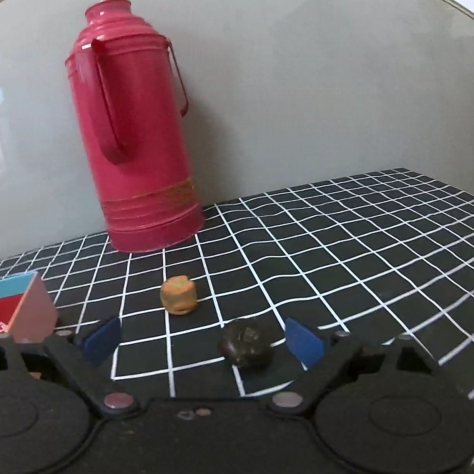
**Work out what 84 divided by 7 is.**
84 divided by 7 is 12.

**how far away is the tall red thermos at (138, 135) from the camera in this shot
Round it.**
31 centimeters.

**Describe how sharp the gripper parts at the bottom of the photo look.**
The gripper parts at the bottom look somewhat soft and blurry.

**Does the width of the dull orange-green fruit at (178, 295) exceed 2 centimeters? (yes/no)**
Yes.

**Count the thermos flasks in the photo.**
One

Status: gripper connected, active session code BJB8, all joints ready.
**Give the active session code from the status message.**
BJB8

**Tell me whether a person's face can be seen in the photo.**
No, there is no face in view.

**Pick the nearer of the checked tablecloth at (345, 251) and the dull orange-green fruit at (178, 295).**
The dull orange-green fruit.

